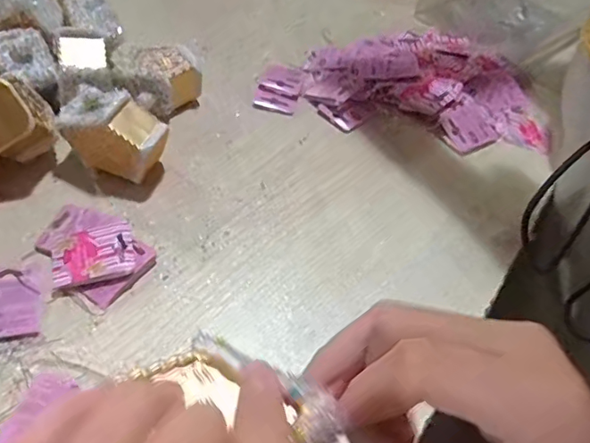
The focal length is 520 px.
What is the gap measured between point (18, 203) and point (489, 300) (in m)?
0.387

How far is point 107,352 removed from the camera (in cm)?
34.3

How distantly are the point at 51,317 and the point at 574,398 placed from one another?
31.6 cm

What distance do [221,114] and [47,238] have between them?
21.7 cm

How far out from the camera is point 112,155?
416mm

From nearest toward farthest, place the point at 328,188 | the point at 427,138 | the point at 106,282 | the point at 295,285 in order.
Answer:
the point at 106,282 → the point at 295,285 → the point at 328,188 → the point at 427,138

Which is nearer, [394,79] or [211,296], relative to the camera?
[211,296]

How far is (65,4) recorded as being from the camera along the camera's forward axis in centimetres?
49.6

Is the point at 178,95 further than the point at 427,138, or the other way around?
the point at 427,138

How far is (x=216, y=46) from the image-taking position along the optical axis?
597mm

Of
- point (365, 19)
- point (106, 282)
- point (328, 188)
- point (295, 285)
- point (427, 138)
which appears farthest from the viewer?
point (365, 19)

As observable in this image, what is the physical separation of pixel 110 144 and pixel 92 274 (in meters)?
0.110

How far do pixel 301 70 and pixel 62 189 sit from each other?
299 millimetres

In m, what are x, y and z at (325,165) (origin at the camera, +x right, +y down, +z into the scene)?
(0.028, -0.053, 0.491)

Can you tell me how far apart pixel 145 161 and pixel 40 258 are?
0.109 m

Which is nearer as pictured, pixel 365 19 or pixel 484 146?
pixel 484 146

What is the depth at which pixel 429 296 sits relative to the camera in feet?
1.370

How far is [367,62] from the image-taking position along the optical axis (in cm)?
57.9

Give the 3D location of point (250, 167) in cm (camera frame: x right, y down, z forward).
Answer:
(-4.2, -5.0, 47.9)

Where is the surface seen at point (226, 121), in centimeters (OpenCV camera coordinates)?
(-6.9, -10.0, 51.7)

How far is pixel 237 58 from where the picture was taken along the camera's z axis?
58.8cm

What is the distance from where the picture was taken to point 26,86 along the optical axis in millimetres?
425

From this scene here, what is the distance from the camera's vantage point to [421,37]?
652mm
